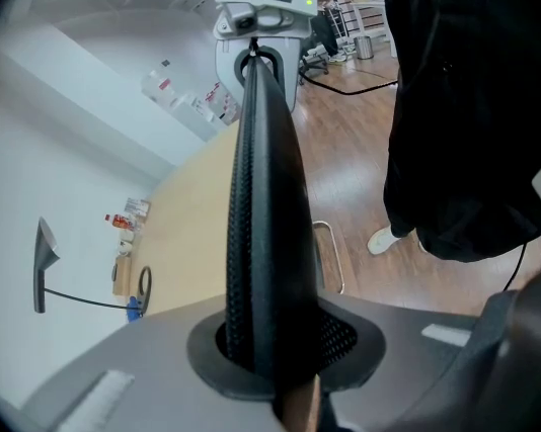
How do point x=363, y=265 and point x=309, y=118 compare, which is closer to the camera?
Closer: point x=363, y=265
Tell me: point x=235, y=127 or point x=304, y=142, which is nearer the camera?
Looks like point x=235, y=127.
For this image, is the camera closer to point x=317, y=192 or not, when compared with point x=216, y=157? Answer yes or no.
no
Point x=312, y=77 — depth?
63.6in from the camera.
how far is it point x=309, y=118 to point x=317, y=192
approx 35.0in
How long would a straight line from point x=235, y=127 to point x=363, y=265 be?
My estimate is 38.5in.
